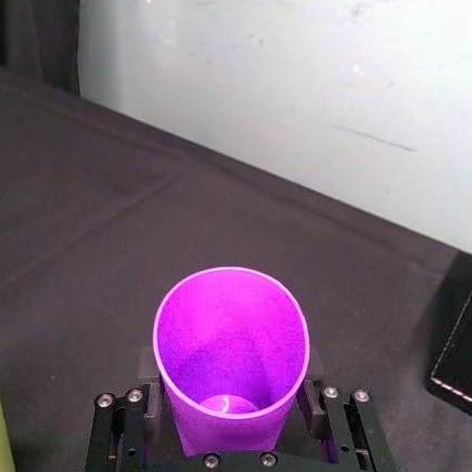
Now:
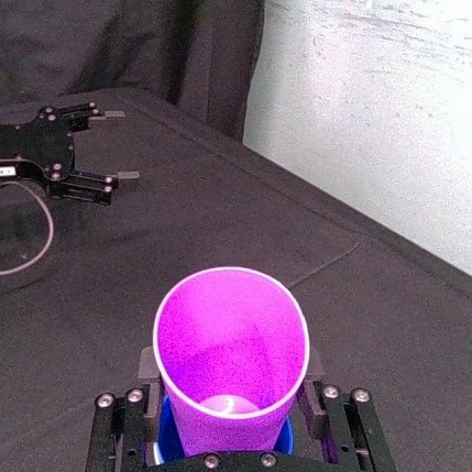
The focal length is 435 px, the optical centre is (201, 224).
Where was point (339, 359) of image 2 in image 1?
[151, 287]
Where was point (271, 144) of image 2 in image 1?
[120, 98]
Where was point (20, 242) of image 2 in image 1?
out of view
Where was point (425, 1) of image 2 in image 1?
out of view
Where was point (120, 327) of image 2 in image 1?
out of view
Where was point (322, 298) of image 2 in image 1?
[139, 229]
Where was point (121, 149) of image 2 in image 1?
out of view
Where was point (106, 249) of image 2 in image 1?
out of view
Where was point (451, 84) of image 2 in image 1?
[273, 5]
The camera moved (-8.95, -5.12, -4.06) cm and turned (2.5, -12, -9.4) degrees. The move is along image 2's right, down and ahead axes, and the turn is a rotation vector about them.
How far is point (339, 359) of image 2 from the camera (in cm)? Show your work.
Same point in image 1: (151, 287)
Lens distortion: small
With the camera's turn undone = (151, 287) rotated by (-2.5, 12, 9.4) degrees = (231, 305)
Disparity in x = 231 − 339 = -108 px
Pixels from centre = 231 − 201 = 30 px
Depth = (focal length × move right − pixels from centre × move ahead) / disparity = (435 × (-8.95) − 30 × (-4.06)) / (-108) = (-3893.25 − (-121.8)) / (-108) = -3771.45 / (-108) = 34.9 cm
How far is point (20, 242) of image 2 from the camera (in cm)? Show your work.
Same point in image 1: out of view, so can't triangulate
Depth by eye ≈ 44.8 cm
